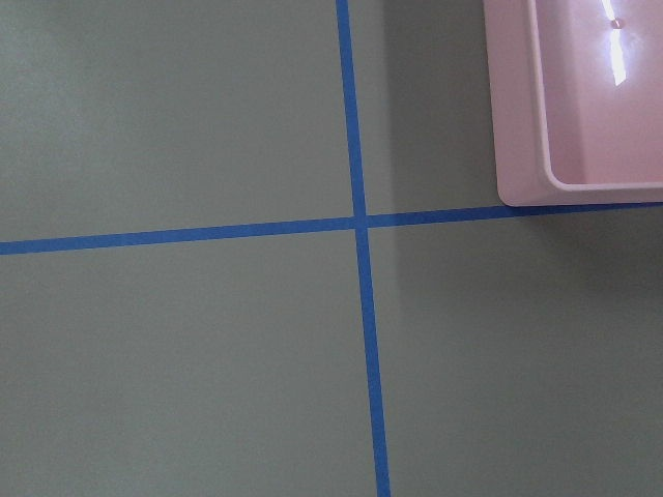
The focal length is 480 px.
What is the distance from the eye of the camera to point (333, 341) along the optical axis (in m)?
0.376

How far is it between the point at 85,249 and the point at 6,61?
0.169 m

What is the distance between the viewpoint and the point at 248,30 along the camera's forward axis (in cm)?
39.5

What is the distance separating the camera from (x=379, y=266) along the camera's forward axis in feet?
1.252

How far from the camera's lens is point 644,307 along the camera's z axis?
15.08 inches

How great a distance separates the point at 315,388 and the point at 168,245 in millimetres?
160

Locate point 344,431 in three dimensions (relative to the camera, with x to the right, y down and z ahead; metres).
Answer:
(0.009, 0.138, 0.371)

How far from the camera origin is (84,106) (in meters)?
0.388

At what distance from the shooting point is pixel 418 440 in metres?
0.371

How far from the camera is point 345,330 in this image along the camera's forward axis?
0.377 metres

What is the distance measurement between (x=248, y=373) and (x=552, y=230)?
0.875 feet

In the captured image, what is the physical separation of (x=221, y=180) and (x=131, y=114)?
91 millimetres

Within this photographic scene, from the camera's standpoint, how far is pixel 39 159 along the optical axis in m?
0.384

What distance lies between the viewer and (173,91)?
390 millimetres

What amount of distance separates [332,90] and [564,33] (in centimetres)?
19.8

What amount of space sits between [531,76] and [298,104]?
17.7 centimetres

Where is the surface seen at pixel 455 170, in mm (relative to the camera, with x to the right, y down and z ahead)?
(99, -66, 389)

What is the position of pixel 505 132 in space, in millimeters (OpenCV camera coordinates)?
(129, -89, 359)
